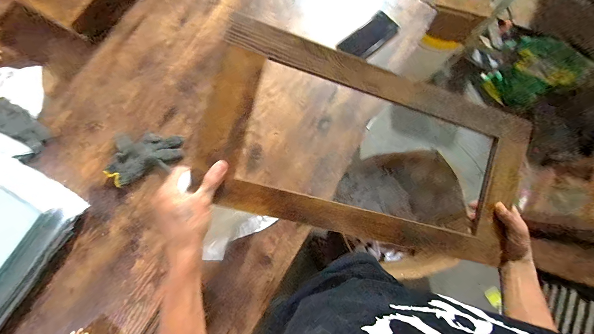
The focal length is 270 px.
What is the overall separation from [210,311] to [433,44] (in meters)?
1.483

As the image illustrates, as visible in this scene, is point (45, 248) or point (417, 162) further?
point (417, 162)

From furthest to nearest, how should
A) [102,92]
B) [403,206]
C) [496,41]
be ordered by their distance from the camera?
[496,41] → [403,206] → [102,92]

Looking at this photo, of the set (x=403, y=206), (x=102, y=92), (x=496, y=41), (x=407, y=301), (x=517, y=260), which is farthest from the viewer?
(x=496, y=41)

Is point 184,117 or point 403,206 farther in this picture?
point 403,206

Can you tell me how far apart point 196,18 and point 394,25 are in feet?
1.788

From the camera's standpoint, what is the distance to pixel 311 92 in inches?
27.49

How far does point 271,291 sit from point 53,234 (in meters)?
0.503

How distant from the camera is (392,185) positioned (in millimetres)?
1488

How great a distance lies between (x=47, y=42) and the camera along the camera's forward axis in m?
0.769

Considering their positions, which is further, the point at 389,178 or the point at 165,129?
the point at 389,178

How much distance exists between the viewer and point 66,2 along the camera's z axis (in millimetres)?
714

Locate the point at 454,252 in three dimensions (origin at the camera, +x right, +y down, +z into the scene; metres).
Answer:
(0.280, 0.152, 0.483)

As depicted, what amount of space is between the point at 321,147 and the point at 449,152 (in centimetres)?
124.8

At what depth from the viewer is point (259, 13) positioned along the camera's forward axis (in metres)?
0.781

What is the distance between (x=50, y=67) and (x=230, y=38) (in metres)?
0.712

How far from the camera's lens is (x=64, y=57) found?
0.776 metres

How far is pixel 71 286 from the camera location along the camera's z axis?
628mm

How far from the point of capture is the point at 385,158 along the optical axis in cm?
151.6

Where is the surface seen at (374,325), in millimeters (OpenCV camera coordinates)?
(90, 183, 314)

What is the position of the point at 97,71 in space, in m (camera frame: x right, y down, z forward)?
(-0.550, -0.263, 0.751)

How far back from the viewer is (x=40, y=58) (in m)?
0.761

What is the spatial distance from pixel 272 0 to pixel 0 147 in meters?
0.778
